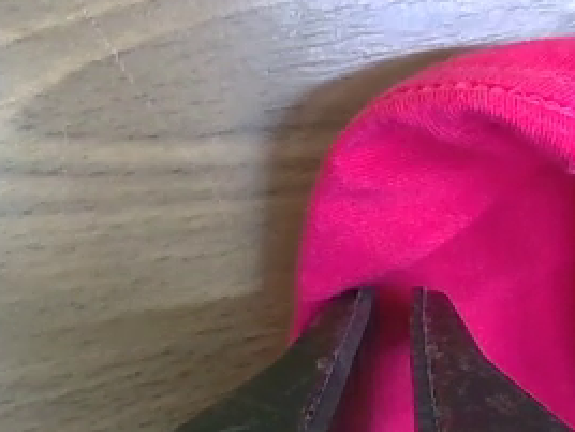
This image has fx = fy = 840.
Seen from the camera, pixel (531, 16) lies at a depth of 15.0 centimeters.
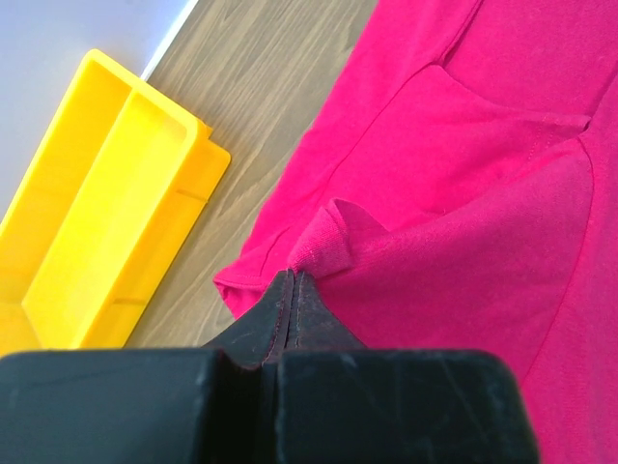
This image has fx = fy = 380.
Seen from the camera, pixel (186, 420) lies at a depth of 3.2 centimeters.
